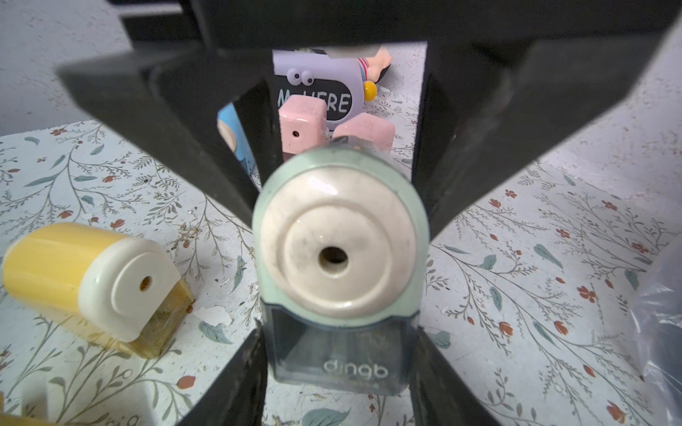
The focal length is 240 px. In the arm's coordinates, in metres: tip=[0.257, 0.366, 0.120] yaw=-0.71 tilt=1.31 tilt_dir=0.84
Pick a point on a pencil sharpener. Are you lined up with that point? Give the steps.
Pencil sharpener: at (337, 240)
Going straight down, the gripper lands at: (339, 344)
Offset right in the image ≈ -0.004 m
Offset up in the image ≈ 0.005 m
Image right, in the arm's axes = (cos(yaw), sin(yaw)) = (cos(-0.71), sin(-0.71)) = (0.758, -0.652)
Image up, in the arm's axes = (-sin(yaw), cos(yaw)) = (0.652, 0.758)
Move = offset right * image right + offset up * image up = -0.004 * (0.758, -0.652) + 0.005 * (0.652, 0.758) = (0.000, 0.006) m
Goal = tip + move = (0.257, 0.366) + (0.000, 0.006) = (0.257, 0.372) m
Length of the move = sqrt(0.000^2 + 0.006^2) = 0.006 m
Lined up (within 0.02 m)? 0.006 < 0.02, so yes
